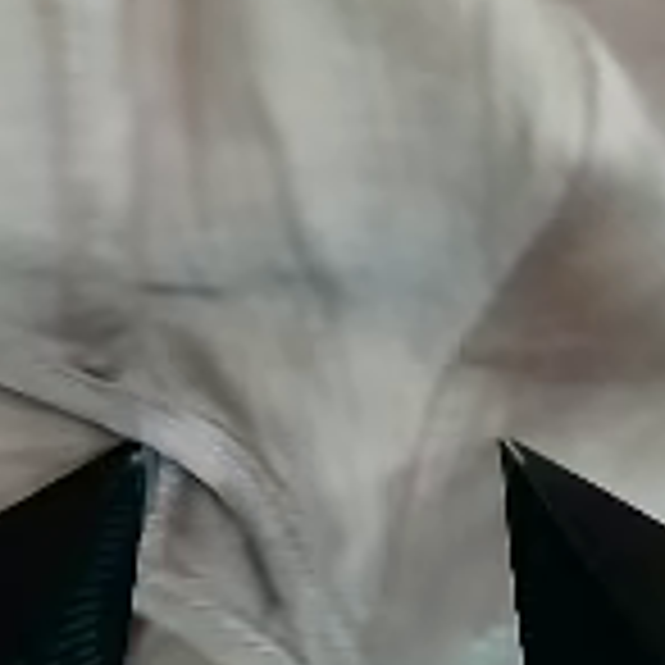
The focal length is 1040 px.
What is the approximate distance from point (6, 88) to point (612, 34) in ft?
0.370

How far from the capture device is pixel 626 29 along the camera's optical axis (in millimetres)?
198

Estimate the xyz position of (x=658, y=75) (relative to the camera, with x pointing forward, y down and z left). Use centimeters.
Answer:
(20.0, -4.9, -6.2)

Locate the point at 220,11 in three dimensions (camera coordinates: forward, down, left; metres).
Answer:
(0.191, -0.059, 0.020)

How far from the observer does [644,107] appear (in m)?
0.200

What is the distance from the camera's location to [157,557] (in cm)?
19.5

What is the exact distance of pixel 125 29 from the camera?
0.191 metres

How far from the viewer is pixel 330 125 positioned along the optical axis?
0.639 feet

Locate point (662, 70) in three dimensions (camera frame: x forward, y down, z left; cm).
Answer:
(20.0, -5.0, -6.3)

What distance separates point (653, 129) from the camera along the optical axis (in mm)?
201

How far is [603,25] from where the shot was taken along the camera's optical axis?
0.197 metres

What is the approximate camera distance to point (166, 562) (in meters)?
0.198

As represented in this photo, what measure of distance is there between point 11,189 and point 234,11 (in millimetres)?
52

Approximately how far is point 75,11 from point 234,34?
0.029m

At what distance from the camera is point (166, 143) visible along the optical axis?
0.194 metres

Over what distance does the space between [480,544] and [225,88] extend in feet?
0.335

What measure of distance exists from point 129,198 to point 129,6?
0.034 metres

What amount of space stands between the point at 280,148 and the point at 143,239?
30 mm
